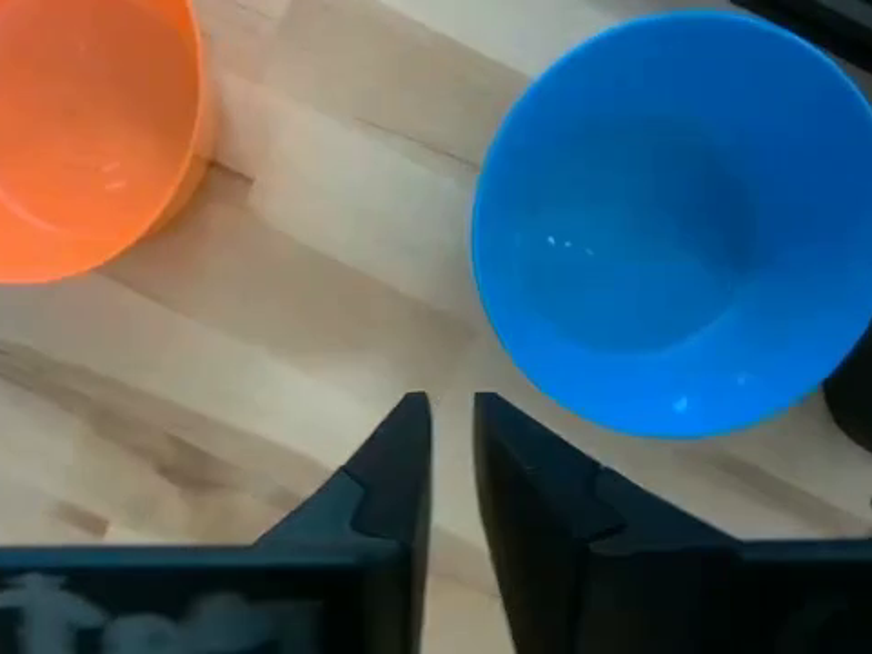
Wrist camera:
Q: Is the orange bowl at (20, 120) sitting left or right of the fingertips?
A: left
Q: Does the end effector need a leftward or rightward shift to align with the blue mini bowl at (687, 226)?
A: right
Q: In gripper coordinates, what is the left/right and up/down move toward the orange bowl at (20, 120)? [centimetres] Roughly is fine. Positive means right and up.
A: (-15, 5)
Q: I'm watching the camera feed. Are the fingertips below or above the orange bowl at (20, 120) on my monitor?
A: below
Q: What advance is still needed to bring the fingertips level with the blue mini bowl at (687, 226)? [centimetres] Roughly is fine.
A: 11
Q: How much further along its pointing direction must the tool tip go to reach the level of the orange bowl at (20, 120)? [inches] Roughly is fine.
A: 5
